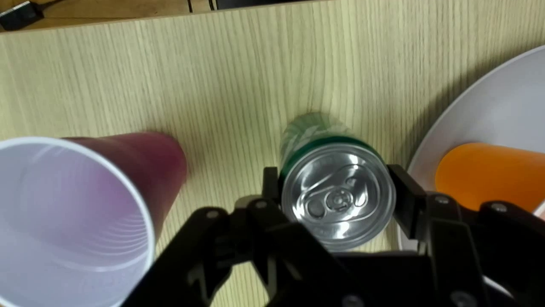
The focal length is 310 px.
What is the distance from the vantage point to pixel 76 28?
0.763 feet

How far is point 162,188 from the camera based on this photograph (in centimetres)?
17.1

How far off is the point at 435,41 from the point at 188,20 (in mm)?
185

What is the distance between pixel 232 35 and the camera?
23.4cm

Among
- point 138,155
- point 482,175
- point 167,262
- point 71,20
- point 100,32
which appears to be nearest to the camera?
point 167,262

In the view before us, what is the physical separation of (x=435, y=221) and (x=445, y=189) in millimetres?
145

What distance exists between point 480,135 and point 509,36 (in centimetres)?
7.5

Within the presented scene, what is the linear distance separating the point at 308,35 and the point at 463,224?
0.177 m

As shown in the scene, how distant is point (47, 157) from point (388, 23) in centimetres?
23.8

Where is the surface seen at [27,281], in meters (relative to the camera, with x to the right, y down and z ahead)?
(-0.125, 0.065, 0.158)

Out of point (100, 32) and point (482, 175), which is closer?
point (482, 175)

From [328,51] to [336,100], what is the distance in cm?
3.8

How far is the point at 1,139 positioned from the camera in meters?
0.253

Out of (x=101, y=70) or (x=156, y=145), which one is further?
(x=101, y=70)

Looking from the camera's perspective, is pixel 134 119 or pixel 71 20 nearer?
pixel 134 119

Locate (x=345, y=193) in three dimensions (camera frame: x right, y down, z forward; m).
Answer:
(0.032, 0.018, 0.143)

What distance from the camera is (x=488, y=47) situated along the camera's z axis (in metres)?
0.235

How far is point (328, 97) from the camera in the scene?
24.5 centimetres

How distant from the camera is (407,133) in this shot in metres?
0.251

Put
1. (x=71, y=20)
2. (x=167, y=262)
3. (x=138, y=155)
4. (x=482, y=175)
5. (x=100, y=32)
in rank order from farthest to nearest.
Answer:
(x=71, y=20)
(x=100, y=32)
(x=482, y=175)
(x=138, y=155)
(x=167, y=262)

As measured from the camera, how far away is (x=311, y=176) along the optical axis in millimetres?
143

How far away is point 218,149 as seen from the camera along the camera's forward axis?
0.838ft

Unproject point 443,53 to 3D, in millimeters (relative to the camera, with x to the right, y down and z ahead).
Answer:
(128, -76, 237)
